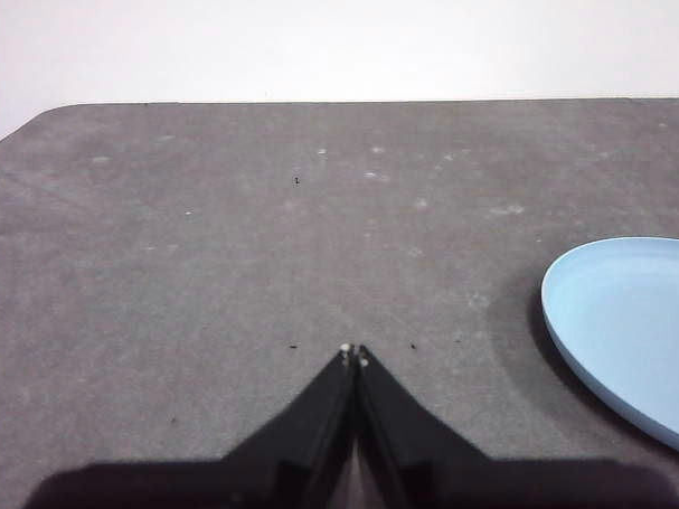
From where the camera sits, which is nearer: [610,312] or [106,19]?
[610,312]

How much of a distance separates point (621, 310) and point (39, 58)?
76.1 centimetres

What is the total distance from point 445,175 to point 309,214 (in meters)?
0.166

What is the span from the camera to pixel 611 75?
0.766 metres

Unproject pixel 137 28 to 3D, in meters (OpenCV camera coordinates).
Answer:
(-0.270, -0.302, 0.694)

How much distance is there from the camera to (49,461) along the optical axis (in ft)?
0.800

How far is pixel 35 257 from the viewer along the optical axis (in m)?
0.393

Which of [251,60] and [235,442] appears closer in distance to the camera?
[235,442]

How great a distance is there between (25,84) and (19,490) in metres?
0.661

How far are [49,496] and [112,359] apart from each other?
270mm

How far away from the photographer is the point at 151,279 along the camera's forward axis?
14.54 inches

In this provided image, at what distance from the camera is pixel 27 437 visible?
0.255 metres

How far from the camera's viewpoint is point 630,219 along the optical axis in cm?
45.2

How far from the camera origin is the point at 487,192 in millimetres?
496

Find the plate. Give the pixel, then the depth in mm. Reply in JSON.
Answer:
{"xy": [638, 327], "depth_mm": 320}

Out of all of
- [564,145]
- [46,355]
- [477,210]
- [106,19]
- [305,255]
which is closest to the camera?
[46,355]

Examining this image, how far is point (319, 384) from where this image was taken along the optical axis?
0.107 m

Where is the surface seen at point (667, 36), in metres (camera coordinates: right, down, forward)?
(0.482, -0.321, 0.738)
